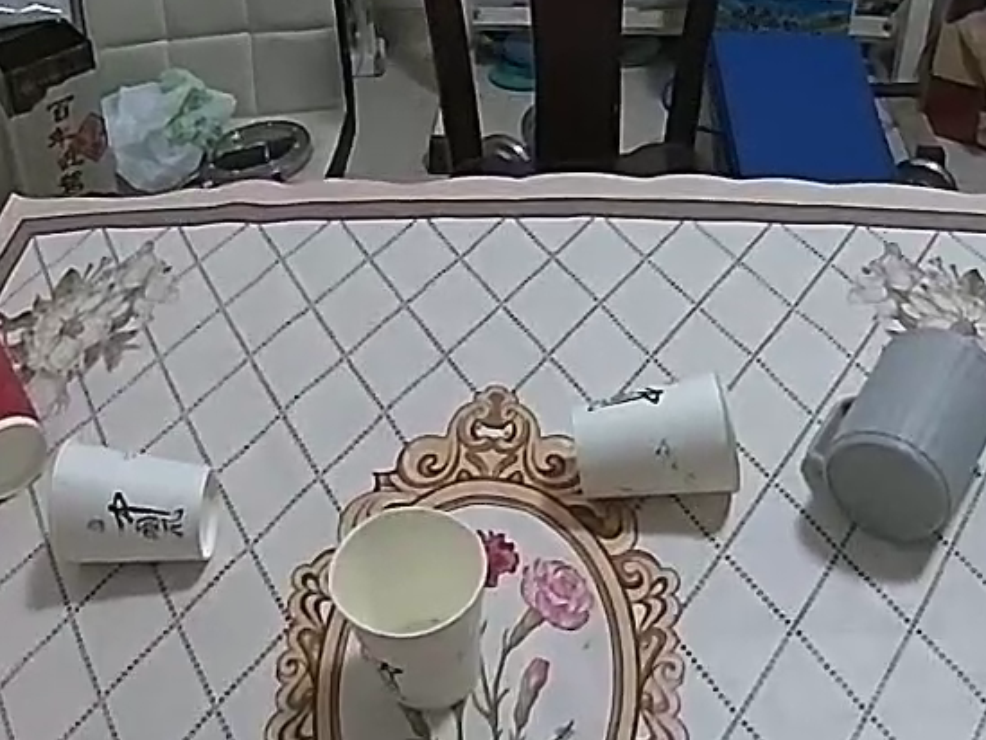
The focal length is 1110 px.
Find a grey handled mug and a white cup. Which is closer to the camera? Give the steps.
Grey handled mug: at (898, 455), depth ≈ 58.8 cm
White cup: at (408, 570), depth ≈ 50.9 cm
Compare the depths: 50.9 < 58.8
Answer: white cup
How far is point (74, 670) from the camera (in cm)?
54.7
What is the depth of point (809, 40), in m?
2.080
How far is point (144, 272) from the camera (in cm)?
78.3
